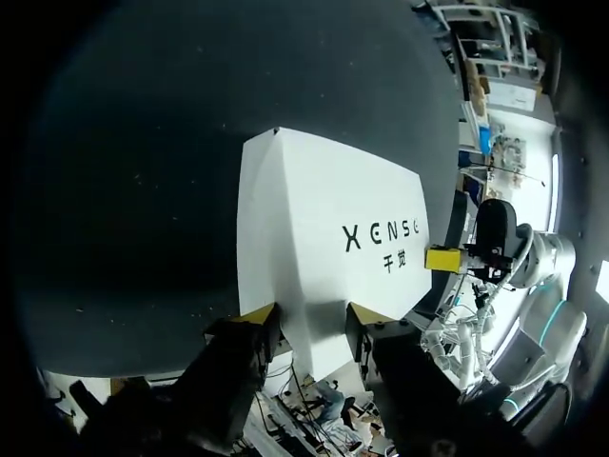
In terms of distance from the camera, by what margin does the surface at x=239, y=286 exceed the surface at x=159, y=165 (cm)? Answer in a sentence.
How much farther the surface at x=239, y=286 is than the surface at x=159, y=165 from the camera: 5.2 cm.
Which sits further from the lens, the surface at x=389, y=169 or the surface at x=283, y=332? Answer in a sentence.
Of the surface at x=283, y=332 and the surface at x=389, y=169, the more remote from the camera is the surface at x=389, y=169.
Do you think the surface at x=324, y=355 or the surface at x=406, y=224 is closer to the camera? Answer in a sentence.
Looking at the surface at x=324, y=355 and the surface at x=406, y=224, the camera sits closer to the surface at x=324, y=355.
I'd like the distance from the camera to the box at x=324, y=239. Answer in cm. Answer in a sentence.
The box at x=324, y=239 appears at a camera distance of 10.8 cm.
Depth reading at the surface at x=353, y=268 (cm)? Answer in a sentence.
The range from the camera to the surface at x=353, y=268 is 12.3 cm.
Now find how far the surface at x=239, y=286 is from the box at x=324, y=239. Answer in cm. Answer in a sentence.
A straight line from the box at x=324, y=239 to the surface at x=239, y=286 would be 7.9 cm long.
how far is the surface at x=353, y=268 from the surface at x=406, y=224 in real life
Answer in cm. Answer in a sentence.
A string stretched from the surface at x=406, y=224 to the surface at x=353, y=268 would measure 8.7 cm.
